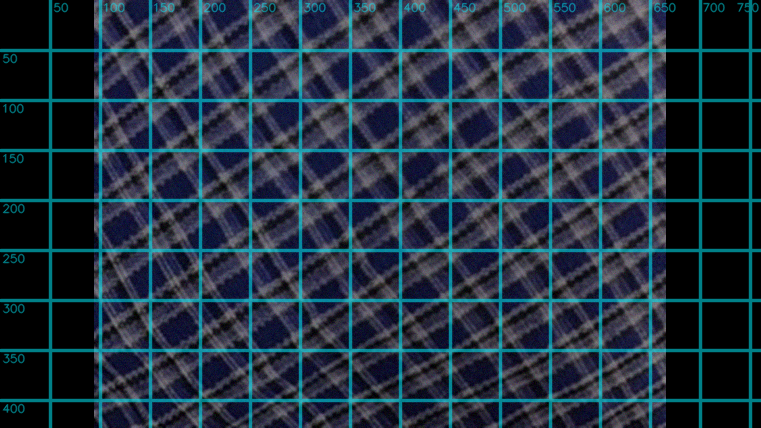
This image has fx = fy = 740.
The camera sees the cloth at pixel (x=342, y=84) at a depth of 0.088 m.
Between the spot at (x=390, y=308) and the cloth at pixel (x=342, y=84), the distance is 0.029 m.
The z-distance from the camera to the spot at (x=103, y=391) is 0.095 m.
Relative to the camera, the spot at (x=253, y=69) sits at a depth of 0.088 m.
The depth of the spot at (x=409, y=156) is 0.090 m.
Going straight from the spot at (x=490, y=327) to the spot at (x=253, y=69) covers 0.044 m.
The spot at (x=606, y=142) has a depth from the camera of 0.088 m.
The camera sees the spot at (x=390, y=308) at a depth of 0.094 m.
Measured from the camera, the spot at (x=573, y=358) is 0.094 m away.
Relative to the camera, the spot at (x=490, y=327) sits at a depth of 0.094 m.
